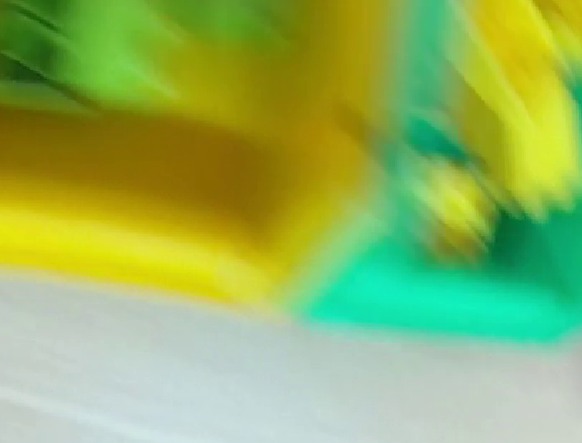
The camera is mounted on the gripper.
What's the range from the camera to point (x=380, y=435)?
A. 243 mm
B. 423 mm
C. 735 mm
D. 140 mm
A

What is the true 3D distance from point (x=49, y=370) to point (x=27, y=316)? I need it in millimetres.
22 mm

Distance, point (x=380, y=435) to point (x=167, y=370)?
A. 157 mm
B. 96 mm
B

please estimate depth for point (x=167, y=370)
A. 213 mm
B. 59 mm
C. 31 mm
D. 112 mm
A

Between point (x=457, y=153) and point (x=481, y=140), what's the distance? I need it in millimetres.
10 mm

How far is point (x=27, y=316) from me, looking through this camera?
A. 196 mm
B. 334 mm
A

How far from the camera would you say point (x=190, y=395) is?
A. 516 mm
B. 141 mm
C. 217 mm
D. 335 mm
C

